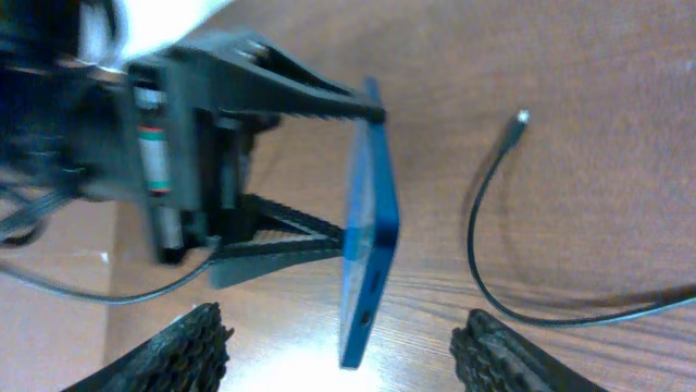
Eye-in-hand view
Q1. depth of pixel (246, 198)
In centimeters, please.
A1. 22.2

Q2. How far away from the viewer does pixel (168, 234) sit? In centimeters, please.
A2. 17.0

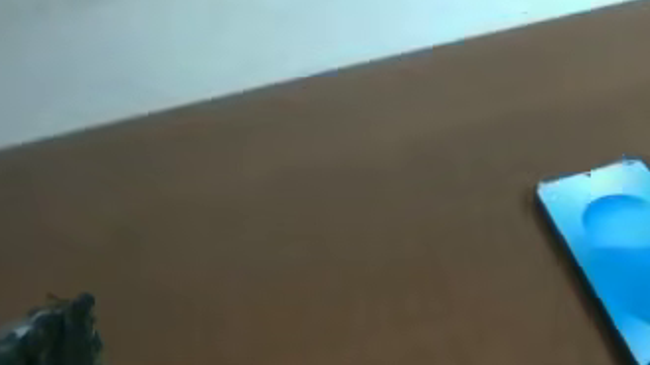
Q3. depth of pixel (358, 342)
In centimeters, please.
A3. 35.3

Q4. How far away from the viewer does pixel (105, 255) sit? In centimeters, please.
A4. 46.7

